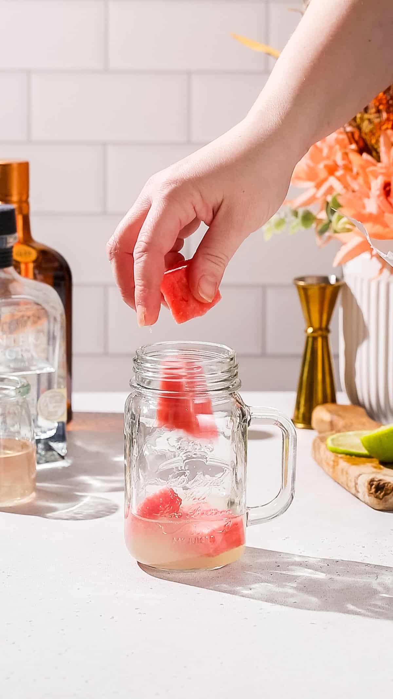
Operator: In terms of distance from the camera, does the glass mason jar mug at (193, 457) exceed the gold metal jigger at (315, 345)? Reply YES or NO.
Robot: NO.
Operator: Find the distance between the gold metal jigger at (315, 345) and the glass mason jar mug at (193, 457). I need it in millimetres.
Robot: 270mm.
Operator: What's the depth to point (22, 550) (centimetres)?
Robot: 70.4cm.
